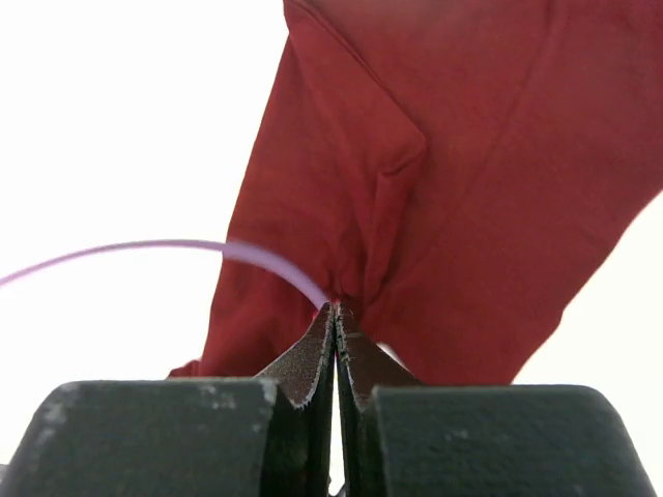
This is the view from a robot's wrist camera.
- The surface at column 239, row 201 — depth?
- 30.7 centimeters
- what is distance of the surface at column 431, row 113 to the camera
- 25.4 centimeters
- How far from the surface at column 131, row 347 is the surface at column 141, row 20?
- 27.5 centimeters
